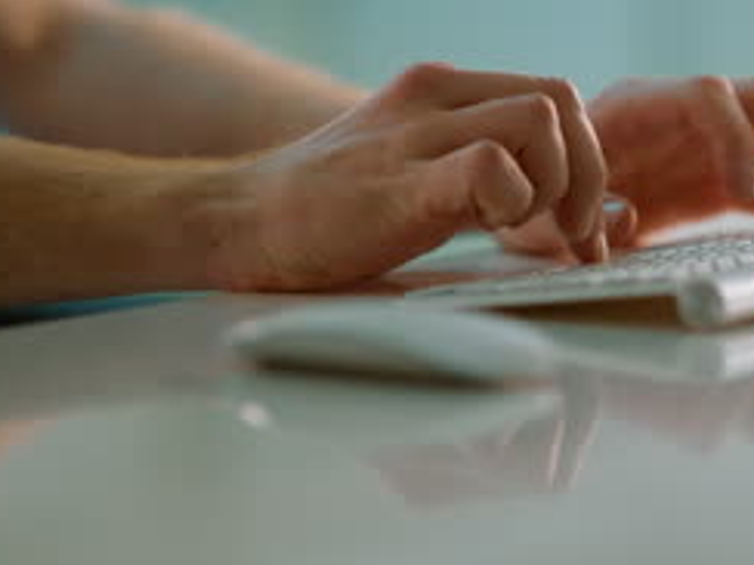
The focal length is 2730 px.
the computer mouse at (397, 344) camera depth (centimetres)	92.8
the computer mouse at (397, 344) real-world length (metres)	0.111
